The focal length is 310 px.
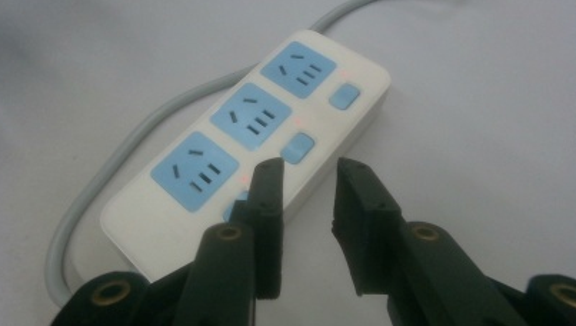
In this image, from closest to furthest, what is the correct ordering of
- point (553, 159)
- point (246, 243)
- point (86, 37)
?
point (246, 243) < point (553, 159) < point (86, 37)

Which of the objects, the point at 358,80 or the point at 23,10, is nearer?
the point at 358,80

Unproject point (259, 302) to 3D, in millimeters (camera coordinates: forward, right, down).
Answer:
(156, -14, 70)

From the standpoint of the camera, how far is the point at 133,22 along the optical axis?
0.249m

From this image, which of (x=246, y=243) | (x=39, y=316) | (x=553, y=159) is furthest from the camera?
(x=553, y=159)

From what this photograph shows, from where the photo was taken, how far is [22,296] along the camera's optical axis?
0.522 ft

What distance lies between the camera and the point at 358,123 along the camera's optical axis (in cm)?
16.9

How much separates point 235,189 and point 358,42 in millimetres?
153

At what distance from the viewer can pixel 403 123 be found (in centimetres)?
20.0

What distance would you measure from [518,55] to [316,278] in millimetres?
212

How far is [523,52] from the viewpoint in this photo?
0.735ft

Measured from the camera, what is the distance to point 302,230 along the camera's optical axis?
171 millimetres

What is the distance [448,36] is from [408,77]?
0.175 ft

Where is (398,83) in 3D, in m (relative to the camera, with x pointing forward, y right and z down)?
(0.214, 0.075, -0.054)

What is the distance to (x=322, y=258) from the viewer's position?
0.165 m

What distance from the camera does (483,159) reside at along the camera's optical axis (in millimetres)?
188

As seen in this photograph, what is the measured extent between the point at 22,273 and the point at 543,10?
39.2 centimetres

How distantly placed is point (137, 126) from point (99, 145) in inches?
1.10

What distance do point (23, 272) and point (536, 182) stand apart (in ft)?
0.956

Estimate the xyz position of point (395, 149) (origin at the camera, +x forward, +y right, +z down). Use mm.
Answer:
(192, 66, -8)

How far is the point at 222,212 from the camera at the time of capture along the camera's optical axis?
5.76 inches

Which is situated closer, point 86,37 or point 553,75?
point 553,75
